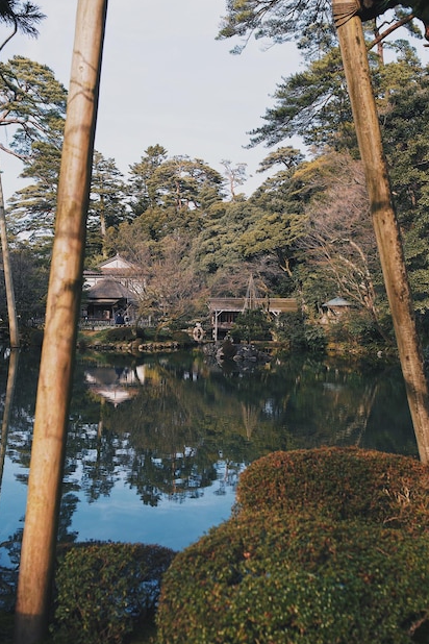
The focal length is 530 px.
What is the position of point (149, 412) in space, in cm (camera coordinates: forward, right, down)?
(1014, -125, 173)

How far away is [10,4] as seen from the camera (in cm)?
486

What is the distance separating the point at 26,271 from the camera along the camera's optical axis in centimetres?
2469

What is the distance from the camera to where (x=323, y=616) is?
5.87 feet

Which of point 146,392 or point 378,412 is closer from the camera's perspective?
point 378,412

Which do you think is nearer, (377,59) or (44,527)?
(44,527)

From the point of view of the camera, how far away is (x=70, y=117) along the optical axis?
2549 millimetres

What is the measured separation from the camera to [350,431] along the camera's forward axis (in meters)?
8.63

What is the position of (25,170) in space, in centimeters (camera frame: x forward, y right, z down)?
(1978, -711, -570)

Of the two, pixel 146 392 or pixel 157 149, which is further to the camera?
pixel 157 149

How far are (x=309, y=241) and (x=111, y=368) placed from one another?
40.2 ft

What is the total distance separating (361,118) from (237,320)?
859 inches

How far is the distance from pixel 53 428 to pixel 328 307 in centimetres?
2439

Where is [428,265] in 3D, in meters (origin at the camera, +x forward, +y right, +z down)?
(15.94, 6.49, -1.72)

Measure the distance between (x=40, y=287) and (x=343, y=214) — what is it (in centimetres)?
1449

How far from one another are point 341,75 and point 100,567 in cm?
930

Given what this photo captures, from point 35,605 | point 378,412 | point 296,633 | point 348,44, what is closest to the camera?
point 296,633

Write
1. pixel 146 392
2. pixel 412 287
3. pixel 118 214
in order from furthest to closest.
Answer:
pixel 118 214, pixel 412 287, pixel 146 392

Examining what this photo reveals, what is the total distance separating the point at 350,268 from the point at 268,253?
1025 centimetres

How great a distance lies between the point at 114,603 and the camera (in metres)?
2.47

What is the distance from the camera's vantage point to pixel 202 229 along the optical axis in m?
37.6

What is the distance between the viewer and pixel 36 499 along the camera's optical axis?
7.84 ft

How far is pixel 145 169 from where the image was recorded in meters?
45.2
